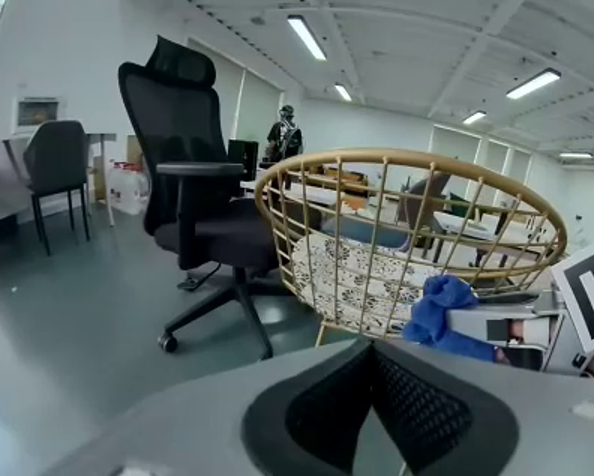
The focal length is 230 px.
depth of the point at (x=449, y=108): 3.77 m.
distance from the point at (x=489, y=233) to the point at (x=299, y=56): 4.61 m.
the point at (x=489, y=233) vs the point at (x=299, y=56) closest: The point at (x=489, y=233).
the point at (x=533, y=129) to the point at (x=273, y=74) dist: 6.17 m.
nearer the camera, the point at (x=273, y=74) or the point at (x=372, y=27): The point at (x=372, y=27).
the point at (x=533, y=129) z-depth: 3.02 m.
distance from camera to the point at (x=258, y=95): 4.70 m.
